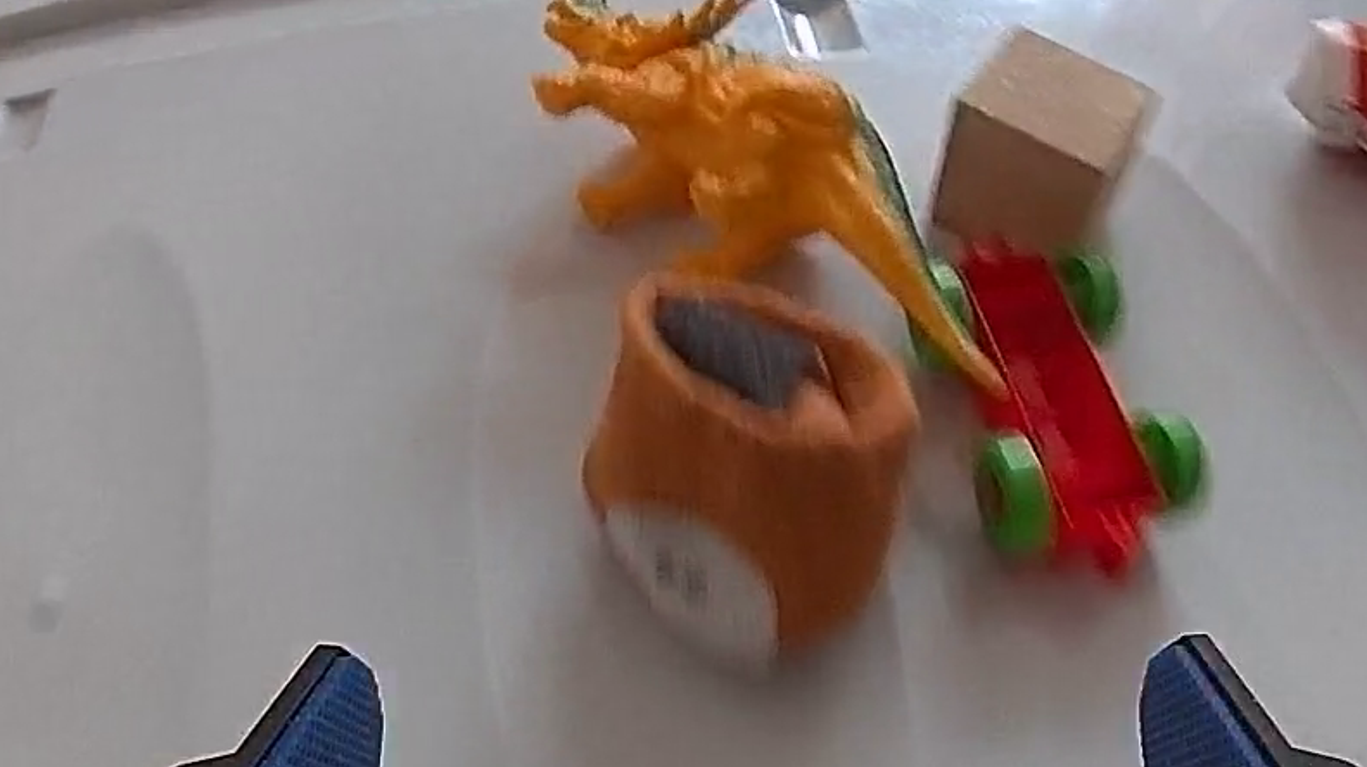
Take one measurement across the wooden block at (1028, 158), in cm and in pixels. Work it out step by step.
Actual size ~ 3.5 cm
Edges: (949, 121), (1112, 198)
Size in the image = sqrt((1112 - 949)**2 + (198 - 121)**2) = 180 px
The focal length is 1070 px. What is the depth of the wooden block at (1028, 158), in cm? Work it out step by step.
Distance from the camera = focal length * actual size / size in the image = 1070 * 3.5 / 180 = 20.8 cm
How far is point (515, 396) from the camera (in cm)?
19.2
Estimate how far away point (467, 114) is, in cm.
24.1
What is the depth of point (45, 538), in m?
0.162
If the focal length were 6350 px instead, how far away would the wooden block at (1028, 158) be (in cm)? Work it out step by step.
Distance from the camera = focal length * actual size / size in the image = 6350 * 3.5 / 180 = 123.5 cm
